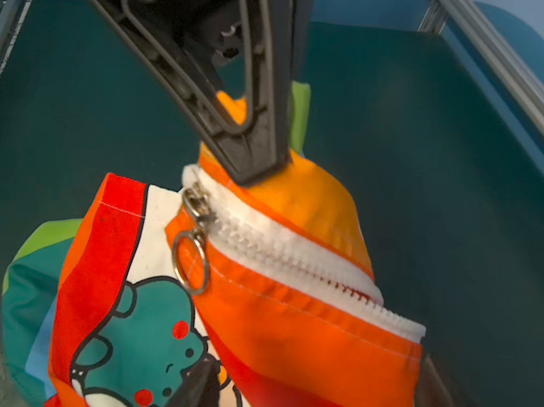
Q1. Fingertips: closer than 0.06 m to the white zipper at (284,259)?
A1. yes

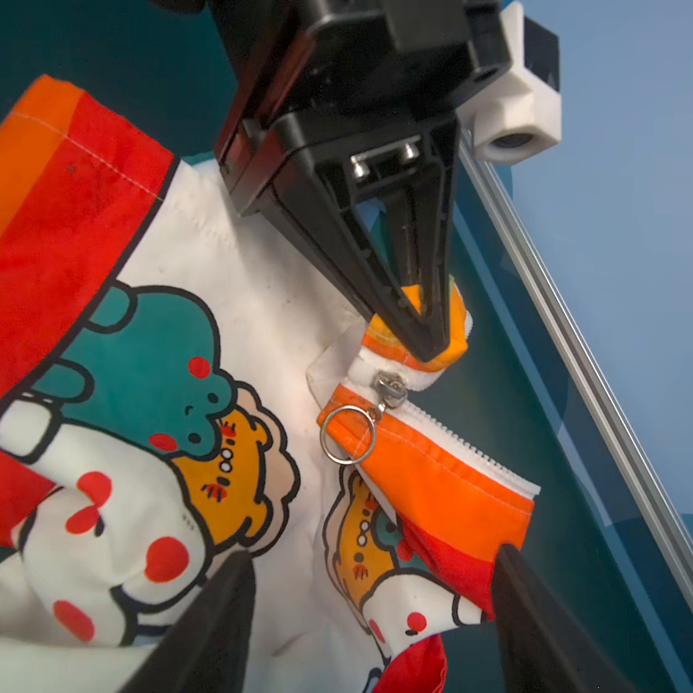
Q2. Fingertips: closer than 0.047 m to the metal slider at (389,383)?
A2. no

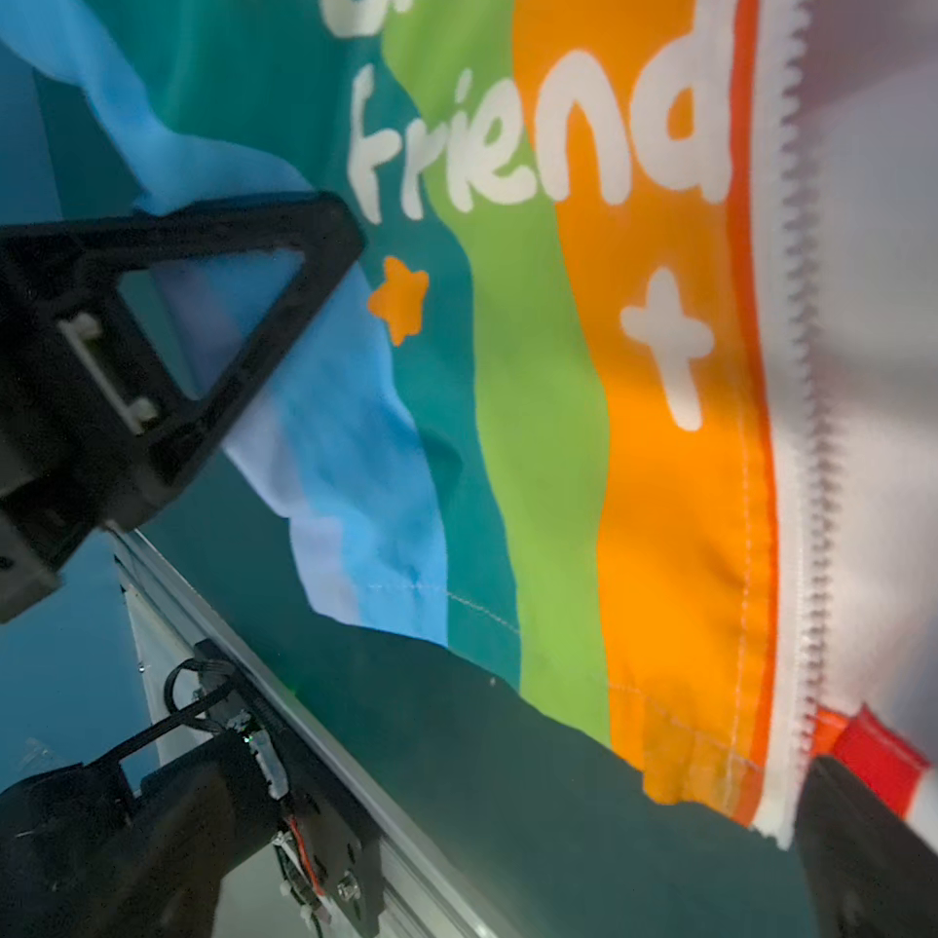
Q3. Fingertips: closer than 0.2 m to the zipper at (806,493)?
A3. yes

